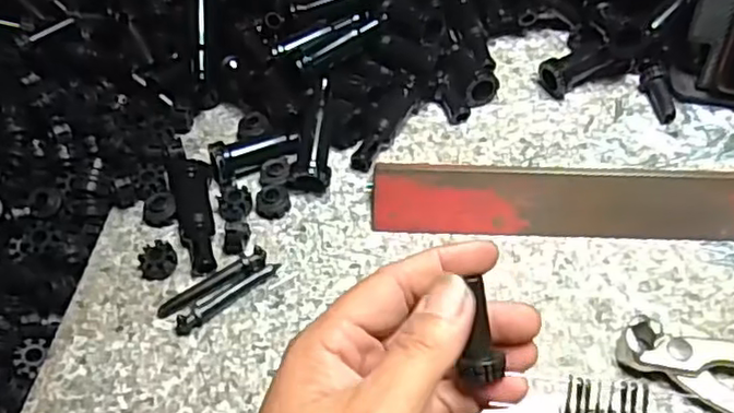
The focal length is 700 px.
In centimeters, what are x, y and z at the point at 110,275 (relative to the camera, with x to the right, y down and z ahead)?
(-13.9, 3.8, 37.8)

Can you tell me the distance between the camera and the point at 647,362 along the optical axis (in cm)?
32.7

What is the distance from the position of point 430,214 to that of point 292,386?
188 mm

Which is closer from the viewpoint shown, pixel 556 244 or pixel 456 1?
pixel 556 244

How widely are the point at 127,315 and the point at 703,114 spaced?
37.0cm

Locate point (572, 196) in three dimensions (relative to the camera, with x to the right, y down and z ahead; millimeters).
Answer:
(116, -6, 391)

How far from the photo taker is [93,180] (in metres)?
0.396

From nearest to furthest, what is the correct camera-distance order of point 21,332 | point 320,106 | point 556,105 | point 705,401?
1. point 705,401
2. point 21,332
3. point 320,106
4. point 556,105

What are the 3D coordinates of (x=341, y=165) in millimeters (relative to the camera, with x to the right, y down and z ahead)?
(-16, -25, 424)

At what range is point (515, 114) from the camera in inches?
17.72

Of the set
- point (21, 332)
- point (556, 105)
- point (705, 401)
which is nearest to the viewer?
point (705, 401)

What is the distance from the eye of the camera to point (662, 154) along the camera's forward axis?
0.427m

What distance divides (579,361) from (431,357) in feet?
0.508

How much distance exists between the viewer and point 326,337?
231 millimetres

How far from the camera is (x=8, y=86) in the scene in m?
0.406

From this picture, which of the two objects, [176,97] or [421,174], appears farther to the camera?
[176,97]

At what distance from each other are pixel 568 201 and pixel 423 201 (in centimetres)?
8.2

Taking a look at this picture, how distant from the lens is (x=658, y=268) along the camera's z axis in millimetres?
377

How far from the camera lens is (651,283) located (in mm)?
370

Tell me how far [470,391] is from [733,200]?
222 mm

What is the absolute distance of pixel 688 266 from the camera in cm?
37.7

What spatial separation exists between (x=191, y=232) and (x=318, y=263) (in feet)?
0.233
